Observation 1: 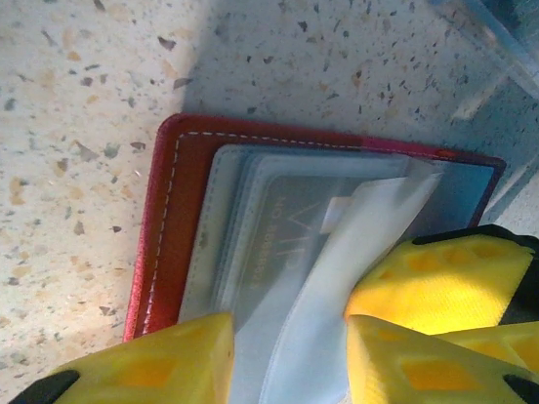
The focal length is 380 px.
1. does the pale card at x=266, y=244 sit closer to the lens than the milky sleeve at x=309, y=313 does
yes
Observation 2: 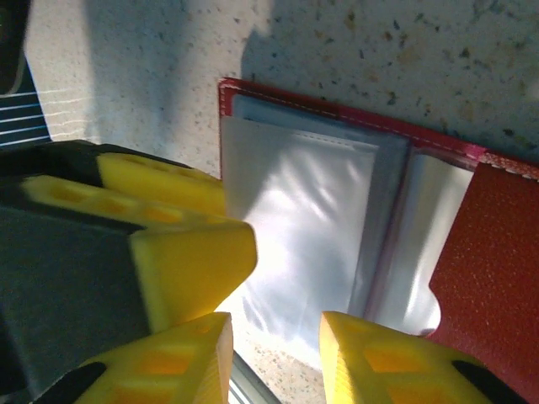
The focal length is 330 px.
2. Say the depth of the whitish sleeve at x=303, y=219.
~0.112 m
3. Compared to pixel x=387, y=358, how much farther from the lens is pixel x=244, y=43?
~0.055 m
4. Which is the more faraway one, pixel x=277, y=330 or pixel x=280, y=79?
pixel x=277, y=330
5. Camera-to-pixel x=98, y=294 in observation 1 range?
~0.084 m
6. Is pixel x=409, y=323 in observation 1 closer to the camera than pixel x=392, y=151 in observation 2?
no
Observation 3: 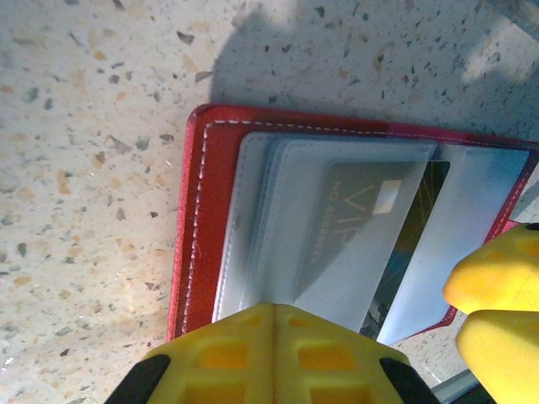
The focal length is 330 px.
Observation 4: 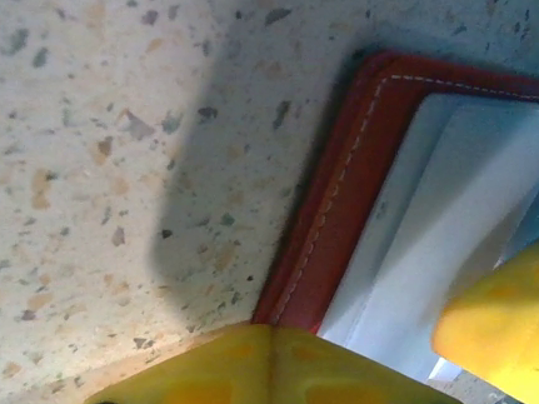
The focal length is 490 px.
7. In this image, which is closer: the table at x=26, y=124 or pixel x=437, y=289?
the table at x=26, y=124
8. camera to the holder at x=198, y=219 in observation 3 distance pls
~0.073 m
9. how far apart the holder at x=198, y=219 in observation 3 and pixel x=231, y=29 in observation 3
~0.040 m
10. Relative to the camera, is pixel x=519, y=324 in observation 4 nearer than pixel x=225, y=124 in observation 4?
no
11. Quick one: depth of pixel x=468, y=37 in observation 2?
~0.073 m
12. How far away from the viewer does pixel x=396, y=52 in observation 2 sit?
~0.086 m
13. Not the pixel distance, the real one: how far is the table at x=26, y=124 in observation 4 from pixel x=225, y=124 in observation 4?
~0.024 m
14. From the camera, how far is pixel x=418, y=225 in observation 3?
~0.115 m
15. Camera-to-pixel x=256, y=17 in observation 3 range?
~0.066 m
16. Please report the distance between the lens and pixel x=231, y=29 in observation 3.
~0.065 m
